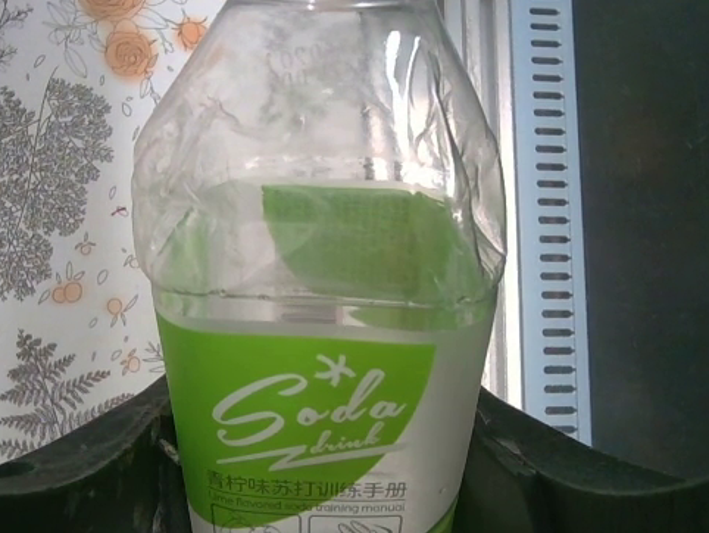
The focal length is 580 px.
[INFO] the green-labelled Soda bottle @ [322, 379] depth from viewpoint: 3.1 in
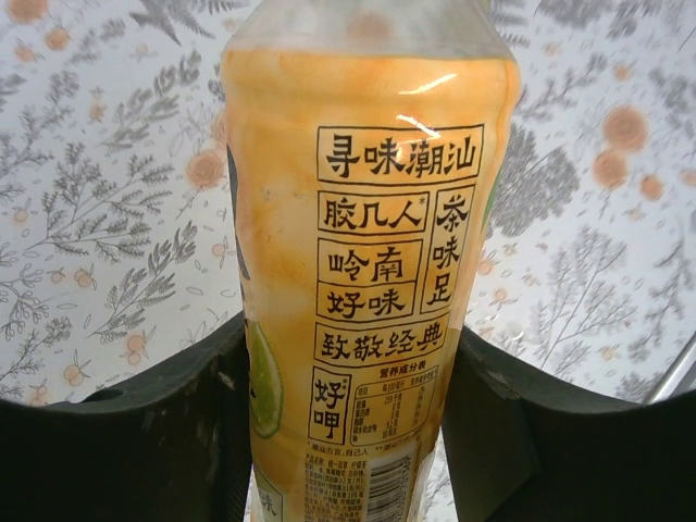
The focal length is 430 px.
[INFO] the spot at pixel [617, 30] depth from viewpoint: 14.8 in
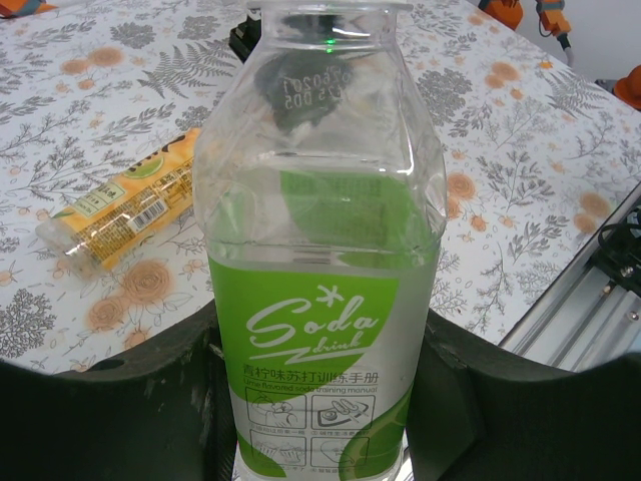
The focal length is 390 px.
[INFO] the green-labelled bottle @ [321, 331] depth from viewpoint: 3.4 in
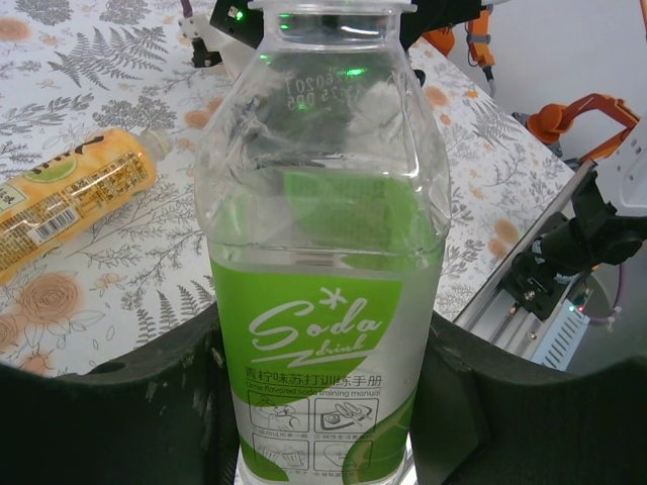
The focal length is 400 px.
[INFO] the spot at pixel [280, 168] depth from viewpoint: 3.0 in
